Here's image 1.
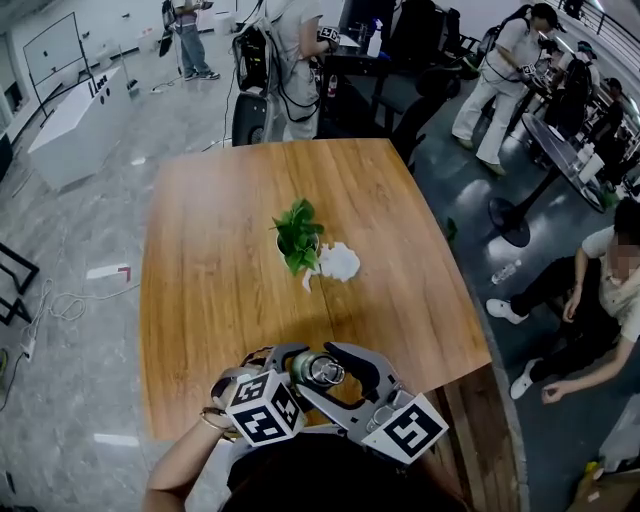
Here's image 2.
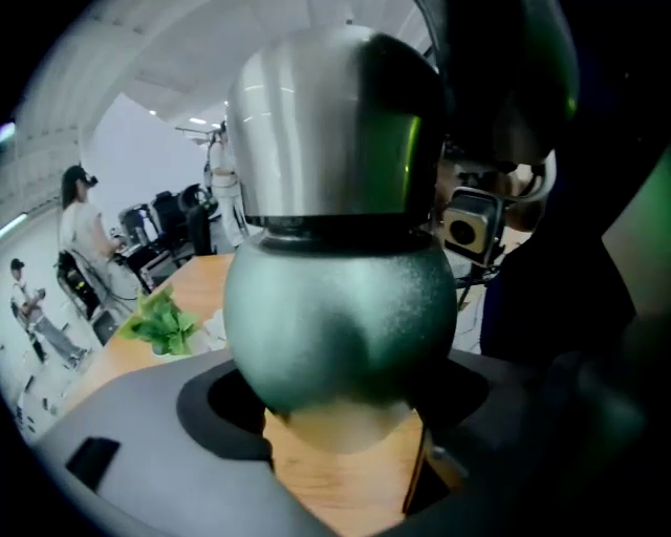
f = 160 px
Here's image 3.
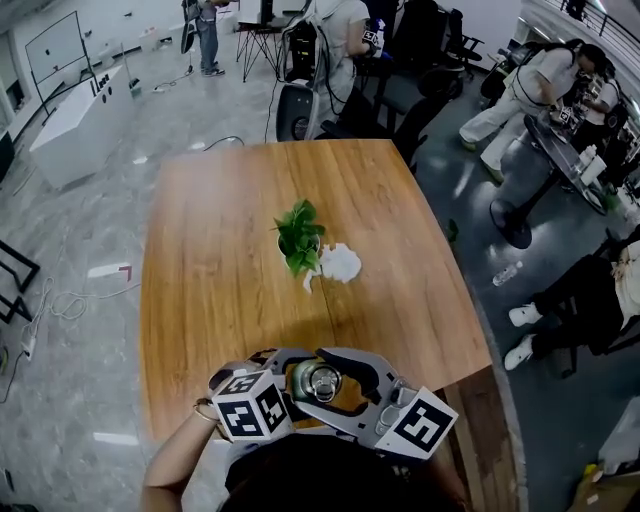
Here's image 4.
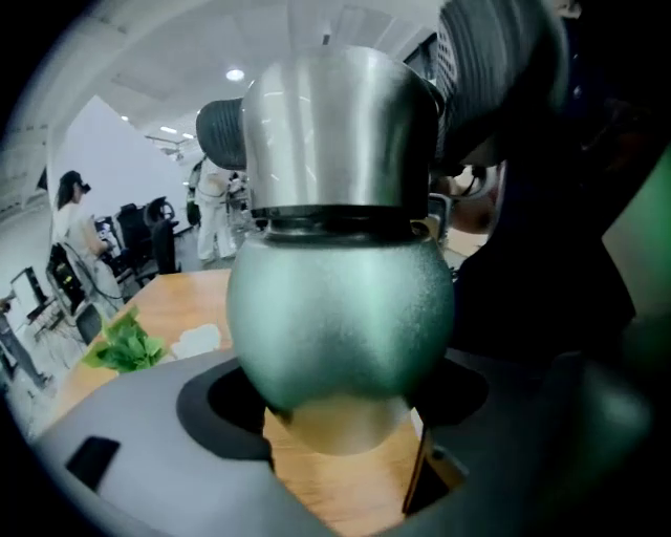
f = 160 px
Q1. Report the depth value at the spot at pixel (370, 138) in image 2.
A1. 3.4 centimetres

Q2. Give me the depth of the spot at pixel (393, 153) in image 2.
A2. 3.6 centimetres

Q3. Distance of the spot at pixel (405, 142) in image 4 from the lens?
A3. 3.8 centimetres

